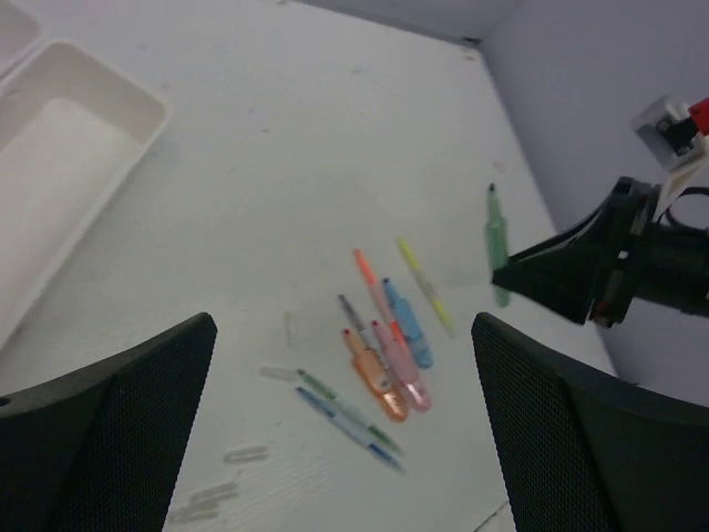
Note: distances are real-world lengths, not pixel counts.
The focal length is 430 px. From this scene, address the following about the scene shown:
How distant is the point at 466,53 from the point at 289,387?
0.720 m

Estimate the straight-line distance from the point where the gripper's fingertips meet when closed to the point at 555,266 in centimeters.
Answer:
23.6

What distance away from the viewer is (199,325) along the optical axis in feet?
0.456

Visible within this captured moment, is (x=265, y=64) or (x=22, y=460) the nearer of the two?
(x=22, y=460)

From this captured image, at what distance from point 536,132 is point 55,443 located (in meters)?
0.902

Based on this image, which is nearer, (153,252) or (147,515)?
(147,515)

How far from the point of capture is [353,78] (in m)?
0.605

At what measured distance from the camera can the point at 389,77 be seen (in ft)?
2.143

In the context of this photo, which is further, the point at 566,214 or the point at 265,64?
the point at 566,214

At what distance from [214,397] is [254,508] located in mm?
96

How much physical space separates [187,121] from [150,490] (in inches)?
16.06

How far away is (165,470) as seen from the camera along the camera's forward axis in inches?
4.46

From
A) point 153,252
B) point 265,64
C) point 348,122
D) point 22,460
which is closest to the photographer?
point 22,460

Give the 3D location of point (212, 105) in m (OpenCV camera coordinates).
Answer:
(-0.159, -0.174, 0.458)

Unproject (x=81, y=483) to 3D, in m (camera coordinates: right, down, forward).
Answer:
(-0.052, 0.040, 0.080)

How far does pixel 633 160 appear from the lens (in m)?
0.713

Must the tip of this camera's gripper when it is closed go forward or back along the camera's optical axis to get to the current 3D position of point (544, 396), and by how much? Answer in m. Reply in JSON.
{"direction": "back", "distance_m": 0.055}

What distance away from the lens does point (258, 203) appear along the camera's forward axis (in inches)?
17.76

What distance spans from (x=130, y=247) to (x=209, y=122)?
0.164m

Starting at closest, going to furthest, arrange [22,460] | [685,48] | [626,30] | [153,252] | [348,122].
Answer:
[22,460] < [153,252] < [348,122] < [685,48] < [626,30]

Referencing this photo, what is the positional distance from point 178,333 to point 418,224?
0.481 meters

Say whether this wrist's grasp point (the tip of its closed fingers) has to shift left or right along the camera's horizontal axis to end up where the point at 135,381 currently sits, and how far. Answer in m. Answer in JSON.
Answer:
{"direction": "left", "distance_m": 0.044}

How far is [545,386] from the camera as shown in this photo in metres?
0.093

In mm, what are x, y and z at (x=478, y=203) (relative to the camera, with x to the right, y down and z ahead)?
(182, -103, 675)

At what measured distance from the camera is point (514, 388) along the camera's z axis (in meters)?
0.111

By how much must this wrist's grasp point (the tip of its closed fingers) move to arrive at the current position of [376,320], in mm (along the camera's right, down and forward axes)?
(25, 33, 336)

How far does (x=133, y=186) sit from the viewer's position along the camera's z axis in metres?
0.383
